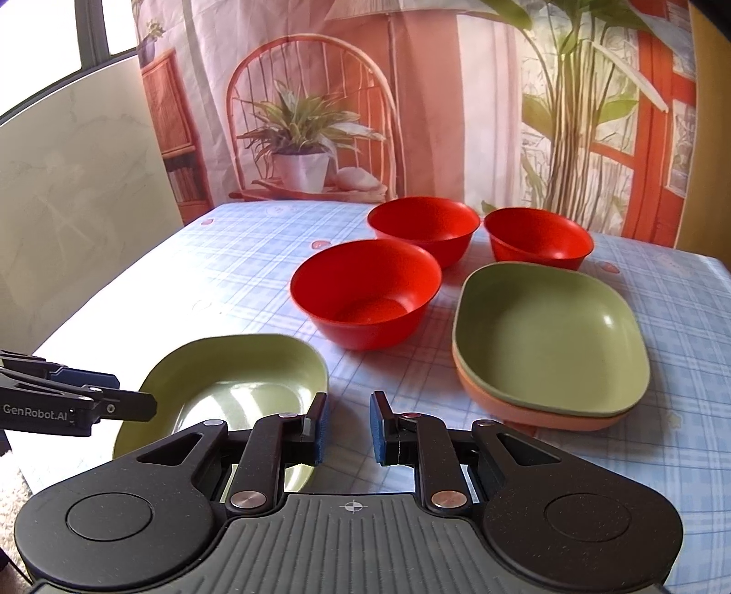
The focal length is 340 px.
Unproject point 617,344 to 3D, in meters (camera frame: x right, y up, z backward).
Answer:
(0.218, -0.019, -0.215)

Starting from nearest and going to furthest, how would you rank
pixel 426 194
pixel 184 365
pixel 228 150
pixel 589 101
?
pixel 184 365
pixel 589 101
pixel 426 194
pixel 228 150

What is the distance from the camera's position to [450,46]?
0.399 metres

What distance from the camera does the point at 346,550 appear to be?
4.5cm

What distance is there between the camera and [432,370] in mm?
262

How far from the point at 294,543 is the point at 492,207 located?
0.627 m

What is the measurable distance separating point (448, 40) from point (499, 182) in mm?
263

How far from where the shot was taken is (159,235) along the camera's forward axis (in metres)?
1.157

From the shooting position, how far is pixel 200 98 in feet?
2.267

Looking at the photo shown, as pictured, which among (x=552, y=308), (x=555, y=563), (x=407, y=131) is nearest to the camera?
(x=555, y=563)

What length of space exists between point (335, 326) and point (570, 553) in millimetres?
218

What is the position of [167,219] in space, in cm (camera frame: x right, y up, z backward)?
(-65.5, 37.0, -109.4)

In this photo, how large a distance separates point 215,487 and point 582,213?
24.87 inches

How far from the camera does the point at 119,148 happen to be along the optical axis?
904 mm

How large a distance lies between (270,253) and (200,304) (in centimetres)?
12.4

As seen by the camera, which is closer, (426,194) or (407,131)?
(407,131)

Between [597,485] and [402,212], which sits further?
[402,212]

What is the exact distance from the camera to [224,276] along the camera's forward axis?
43.4 cm

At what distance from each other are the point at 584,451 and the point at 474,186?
0.498 metres

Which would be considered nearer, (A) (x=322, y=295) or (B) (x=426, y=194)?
(A) (x=322, y=295)

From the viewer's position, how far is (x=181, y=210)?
1.011m

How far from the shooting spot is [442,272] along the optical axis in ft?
1.182

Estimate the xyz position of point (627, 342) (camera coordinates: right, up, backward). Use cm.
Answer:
(22.0, -1.7, -20.3)
